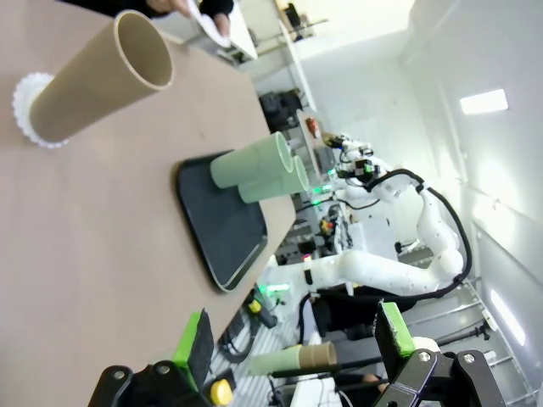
| depth to pixel (452, 163) (cm) | 403 |
| pixel (392, 290) / pixel (394, 69) distance (cm) | 446 |
| dist pixel (512, 88) to pixel (343, 193) (cm) | 197 |
| pixel (343, 193) depth (cm) | 253 |
| pixel (321, 166) range from camera (cm) | 241 |
| range pixel (395, 141) to pixel (321, 166) (cm) | 272 |
